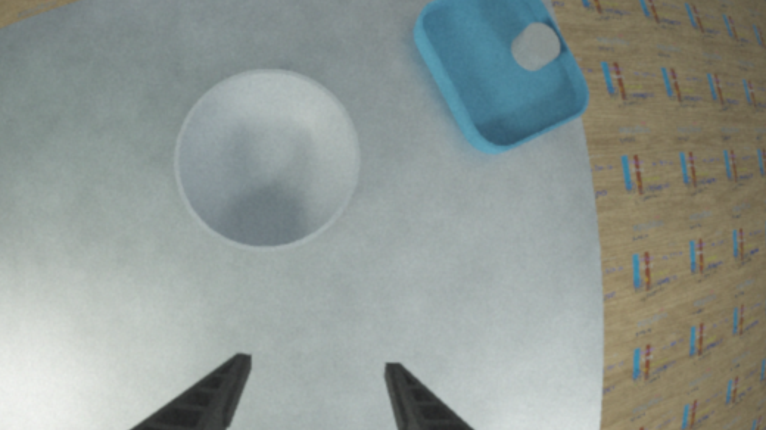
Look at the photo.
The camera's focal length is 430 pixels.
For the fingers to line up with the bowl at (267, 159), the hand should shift 3.7 centimetres left.
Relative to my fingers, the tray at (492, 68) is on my right.
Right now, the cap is 26.8 centimetres from the gripper tips.
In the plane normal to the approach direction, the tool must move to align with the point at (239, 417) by 5.9 centimetres left and 10.2 centimetres down.
